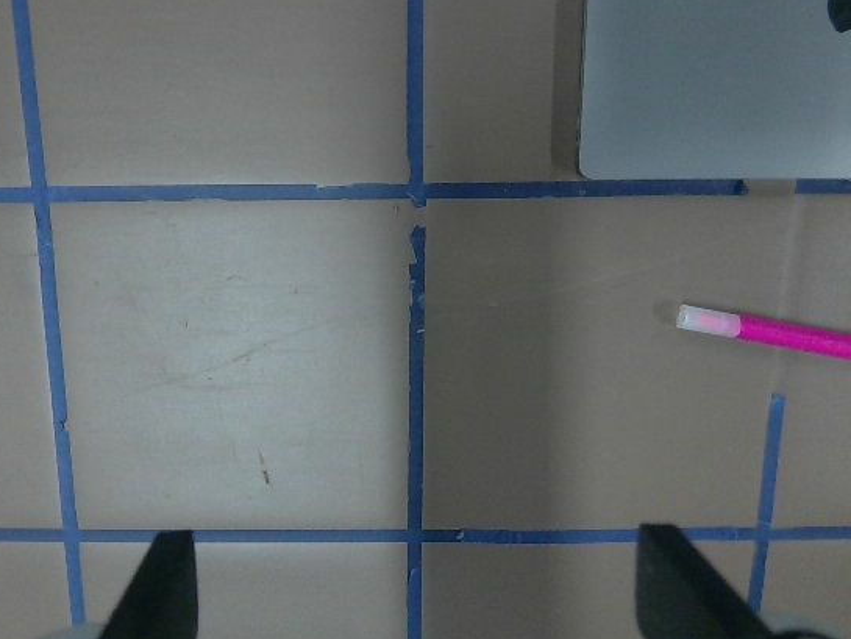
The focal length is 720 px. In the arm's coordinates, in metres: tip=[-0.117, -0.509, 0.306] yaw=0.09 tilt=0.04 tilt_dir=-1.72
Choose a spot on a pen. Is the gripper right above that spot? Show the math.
Pen: pixel (765, 328)
Going straight down, the gripper lands at: (382, 296)
Offset right in the picture ≈ 0.247 m
Offset up in the picture ≈ -0.023 m
Picture right, in the arm's axes = (cos(yaw), sin(yaw)) = (cos(0.09), sin(0.09)) = (0.996, 0.090)
Picture up, in the arm's axes = (-sin(yaw), cos(yaw)) = (-0.090, 0.996)
Move = offset right * picture right + offset up * picture up = 0.247 * (0.996, 0.090) + (-0.023) * (-0.090, 0.996) = (0.248, -0.001) m
Goal = tip + move = (-0.117, -0.509) + (0.248, -0.001) = (0.131, -0.510) m
Length of the move = sqrt(0.248^2 + (-0.001)^2) = 0.248 m
Lined up (within 0.02 m)? 0.248 >= 0.02, so no
